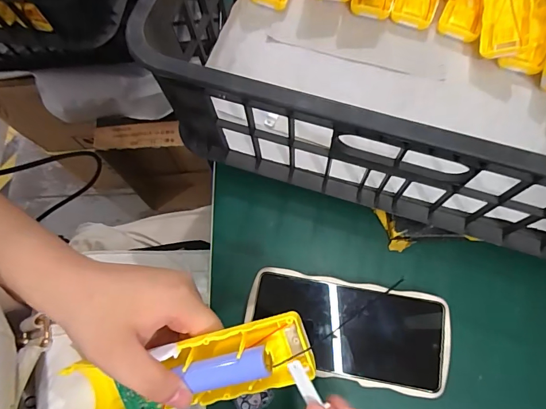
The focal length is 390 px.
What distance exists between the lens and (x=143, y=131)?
2.586ft

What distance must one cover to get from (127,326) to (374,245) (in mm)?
223

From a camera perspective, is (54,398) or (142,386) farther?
(54,398)

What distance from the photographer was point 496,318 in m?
0.334

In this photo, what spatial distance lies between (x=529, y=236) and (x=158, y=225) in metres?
0.416

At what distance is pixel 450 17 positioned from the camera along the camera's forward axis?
0.400 metres

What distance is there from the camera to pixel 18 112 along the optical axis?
30.55 inches

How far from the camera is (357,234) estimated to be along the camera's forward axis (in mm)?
367

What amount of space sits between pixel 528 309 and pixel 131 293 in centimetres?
32.3

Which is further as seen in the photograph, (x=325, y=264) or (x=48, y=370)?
(x=325, y=264)

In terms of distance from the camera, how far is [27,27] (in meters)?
0.472

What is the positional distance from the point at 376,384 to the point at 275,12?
376 millimetres

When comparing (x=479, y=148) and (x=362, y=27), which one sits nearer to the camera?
(x=479, y=148)

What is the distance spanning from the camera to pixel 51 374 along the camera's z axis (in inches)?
11.32

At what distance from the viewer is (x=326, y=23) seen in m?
0.417

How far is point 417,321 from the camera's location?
329mm

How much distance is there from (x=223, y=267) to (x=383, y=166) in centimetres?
16.5

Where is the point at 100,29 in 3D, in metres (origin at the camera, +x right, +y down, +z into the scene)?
(-0.201, -0.204, 0.465)

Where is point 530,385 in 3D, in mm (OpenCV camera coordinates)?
(211, 149, 317)

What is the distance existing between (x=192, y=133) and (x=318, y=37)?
0.172 meters

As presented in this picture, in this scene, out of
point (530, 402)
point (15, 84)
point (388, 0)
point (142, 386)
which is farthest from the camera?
point (15, 84)

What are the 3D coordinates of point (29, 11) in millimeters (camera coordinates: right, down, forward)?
(-272, -216, 448)

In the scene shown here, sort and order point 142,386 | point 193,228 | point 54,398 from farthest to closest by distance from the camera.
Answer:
1. point 193,228
2. point 54,398
3. point 142,386
